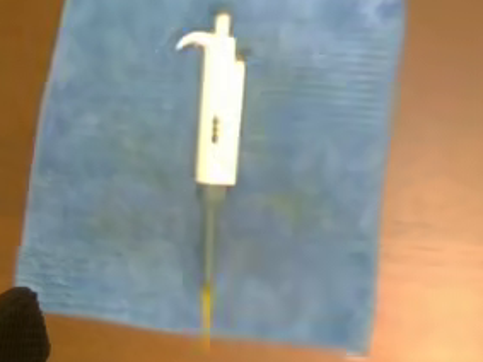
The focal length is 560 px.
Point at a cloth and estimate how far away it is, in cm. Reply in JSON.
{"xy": [111, 251], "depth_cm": 44.8}
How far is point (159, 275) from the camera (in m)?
0.445
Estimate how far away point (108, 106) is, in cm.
46.2
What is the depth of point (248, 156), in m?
0.453
